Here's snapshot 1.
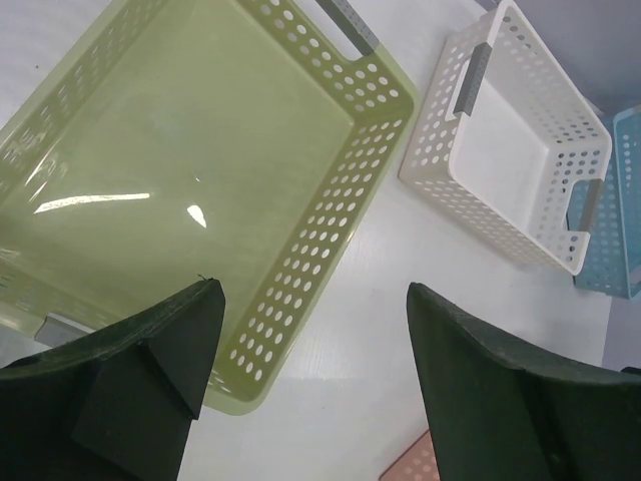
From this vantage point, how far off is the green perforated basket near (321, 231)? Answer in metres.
0.337 m.
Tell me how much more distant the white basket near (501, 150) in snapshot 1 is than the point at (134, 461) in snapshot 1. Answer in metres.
0.456 m.
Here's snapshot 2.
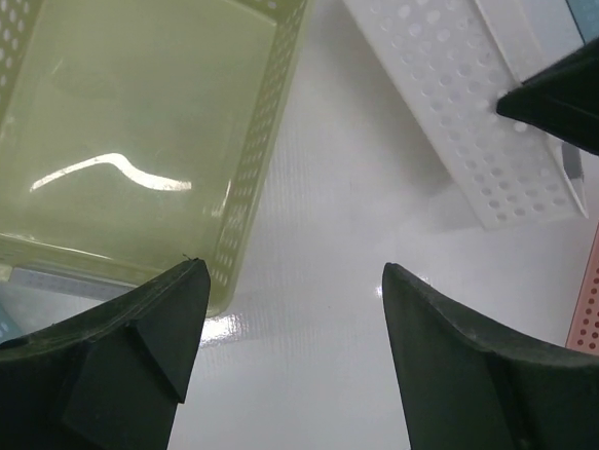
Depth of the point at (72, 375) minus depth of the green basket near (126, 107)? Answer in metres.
-0.287 m.
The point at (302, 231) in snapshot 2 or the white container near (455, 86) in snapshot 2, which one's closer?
The white container near (455, 86) in snapshot 2.
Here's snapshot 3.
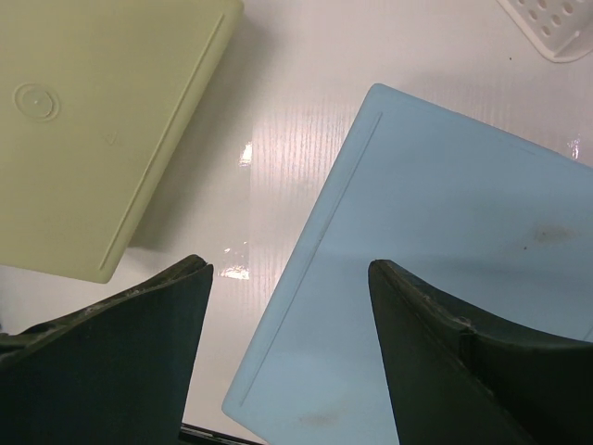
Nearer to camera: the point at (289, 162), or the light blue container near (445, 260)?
The light blue container near (445, 260).
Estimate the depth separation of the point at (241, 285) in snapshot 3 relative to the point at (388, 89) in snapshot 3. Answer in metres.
0.129 m.
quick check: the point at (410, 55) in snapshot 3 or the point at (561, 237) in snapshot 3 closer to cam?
The point at (561, 237) in snapshot 3.
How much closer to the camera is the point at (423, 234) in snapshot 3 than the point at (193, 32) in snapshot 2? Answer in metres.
0.143 m.
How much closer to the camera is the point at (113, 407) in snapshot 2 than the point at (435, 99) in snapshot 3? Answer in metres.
0.214 m.
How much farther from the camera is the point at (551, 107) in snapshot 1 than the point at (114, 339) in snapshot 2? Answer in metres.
0.440 m.
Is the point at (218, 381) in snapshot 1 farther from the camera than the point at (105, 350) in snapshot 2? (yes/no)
Yes.
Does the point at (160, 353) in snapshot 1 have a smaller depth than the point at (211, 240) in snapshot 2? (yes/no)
Yes.
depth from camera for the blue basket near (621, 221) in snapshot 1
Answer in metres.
0.578 m.
